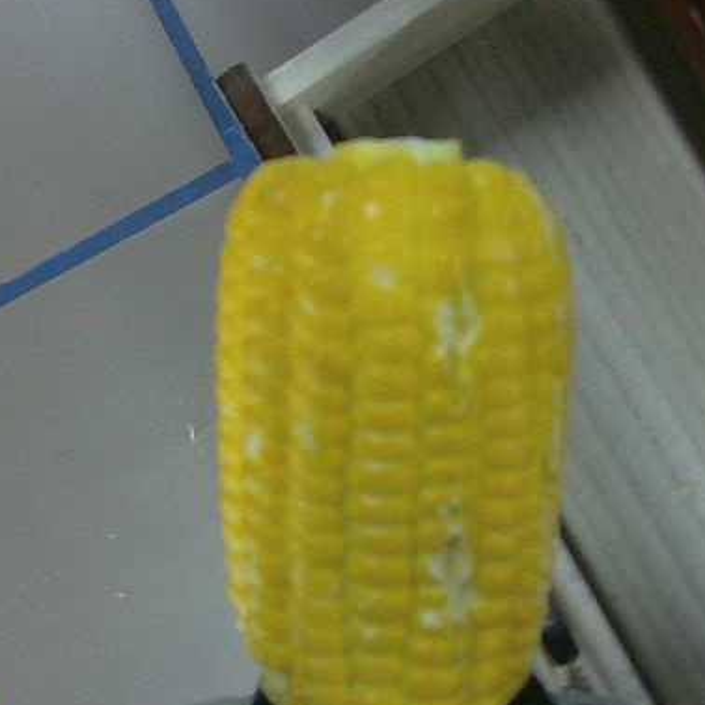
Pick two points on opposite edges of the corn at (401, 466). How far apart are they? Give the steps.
Real size: about 4.4 cm
Opposite edges: (221, 466), (560, 466)
Apparent size = 560 - 221 = 339 px
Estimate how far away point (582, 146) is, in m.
0.290
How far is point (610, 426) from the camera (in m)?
0.292
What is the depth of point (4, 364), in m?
0.434
